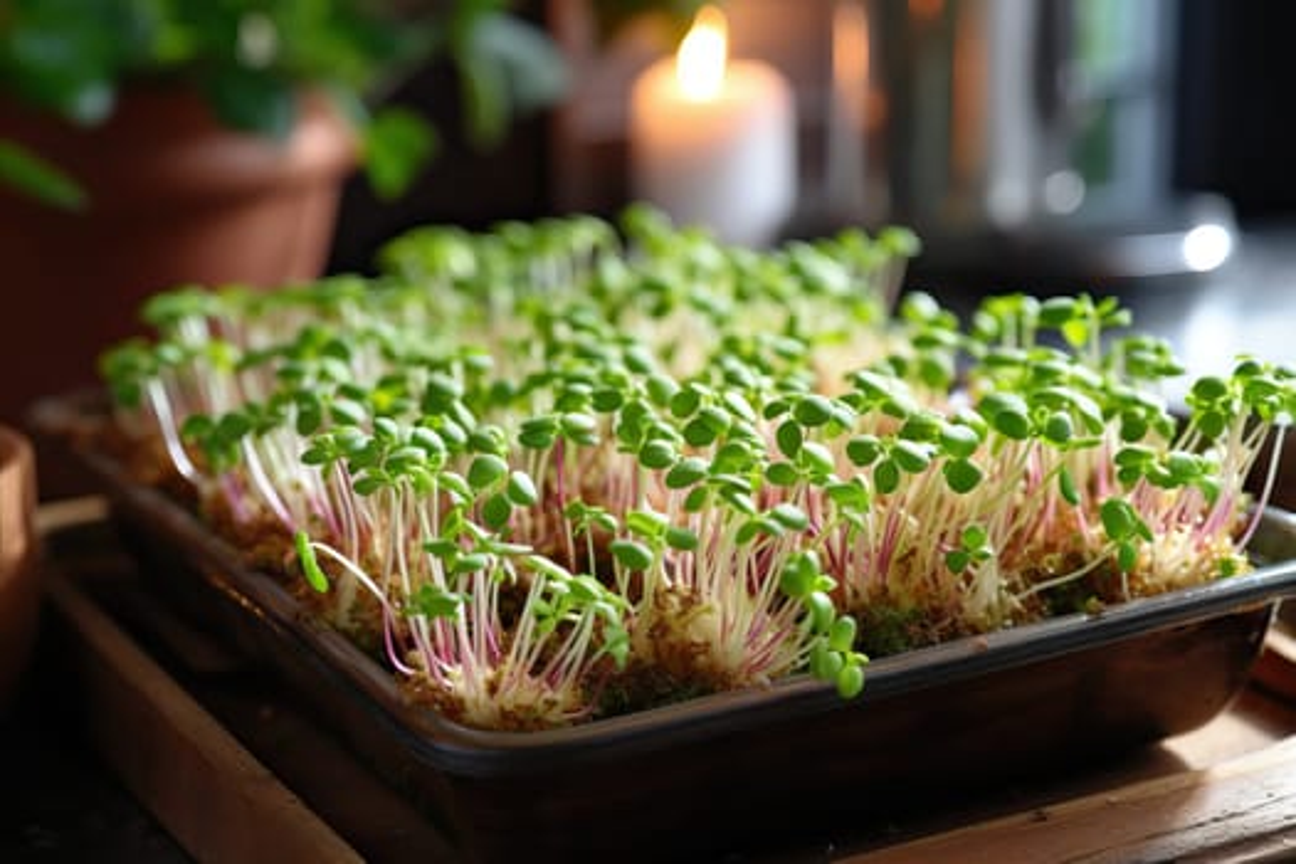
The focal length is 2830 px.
Q1. Please work out how wide the lit candle located at (714,139) is.
A. 33 mm
B. 71 mm
C. 15 mm
A1. B

Q2. How far away does the lit candle located at (714,139) sit from the point where this was shot?
A. 1186 mm
B. 2140 mm
A2. A

